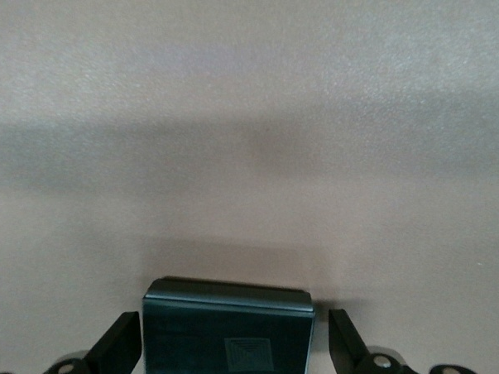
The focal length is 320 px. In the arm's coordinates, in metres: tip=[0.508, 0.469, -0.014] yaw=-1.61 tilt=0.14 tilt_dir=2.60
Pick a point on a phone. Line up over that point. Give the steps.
Phone: pixel (227, 339)
Spot straight below the gripper: (235, 316)
Gap right in the picture: about 0.001 m
Gap up in the picture: about 0.009 m, ignoring height (the point only appears below the landing spot because of the viewpoint)
Picture right, in the arm's axes = (cos(yaw), sin(yaw)) = (cos(-1.61), sin(-1.61)) = (-0.039, -0.999)
Picture up, in the arm's axes = (-sin(yaw), cos(yaw)) = (0.999, -0.039)
Move = gap right * picture right + gap up * picture up = 0.001 * (-0.039, -0.999) + 0.009 * (0.999, -0.039) = (0.009, -0.001) m
Target = tip + move = (0.508, 0.469) + (0.009, -0.001) = (0.517, 0.468) m
Distance to move = sqrt(0.009^2 + (-0.001)^2) = 0.009 m
Lined up already (within 0.02 m)? 0.009 < 0.02, so yes
